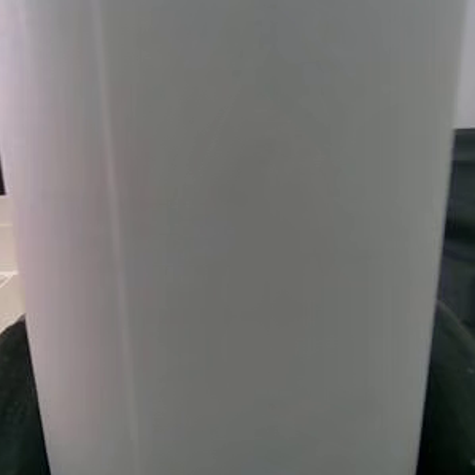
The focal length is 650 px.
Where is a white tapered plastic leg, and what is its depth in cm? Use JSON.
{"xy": [277, 3], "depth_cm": 5.1}
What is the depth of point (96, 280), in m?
0.054
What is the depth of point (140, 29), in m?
0.051
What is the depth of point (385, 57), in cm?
5.4
